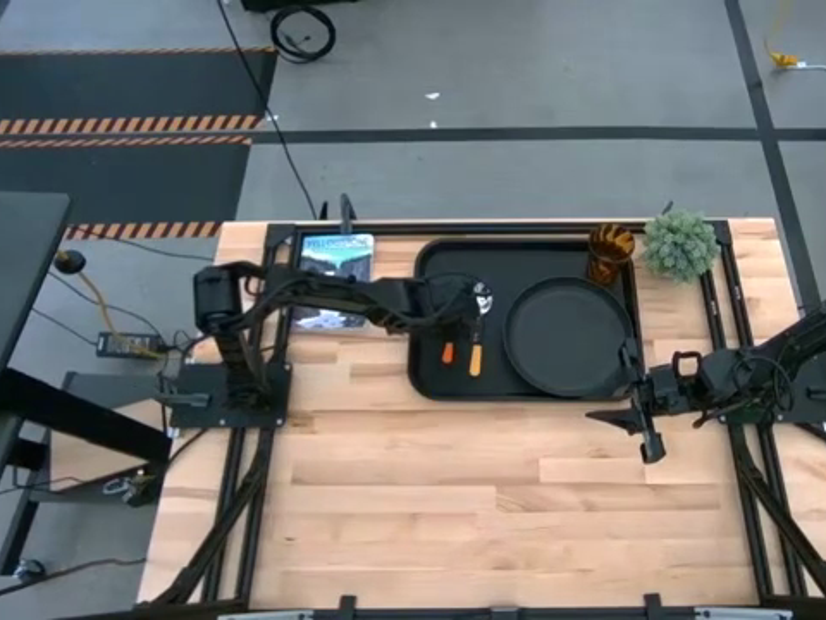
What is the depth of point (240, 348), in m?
0.810
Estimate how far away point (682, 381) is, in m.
0.805
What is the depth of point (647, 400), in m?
0.818
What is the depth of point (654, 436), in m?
0.768
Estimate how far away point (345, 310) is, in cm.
79.1
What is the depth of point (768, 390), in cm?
89.5
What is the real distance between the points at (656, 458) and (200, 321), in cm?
62.8
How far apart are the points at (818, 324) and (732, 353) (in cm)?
12.7
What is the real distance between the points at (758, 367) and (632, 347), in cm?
18.3
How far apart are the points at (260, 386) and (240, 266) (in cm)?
27.5
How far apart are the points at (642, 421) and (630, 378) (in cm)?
6.4
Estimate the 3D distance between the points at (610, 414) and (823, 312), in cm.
32.3
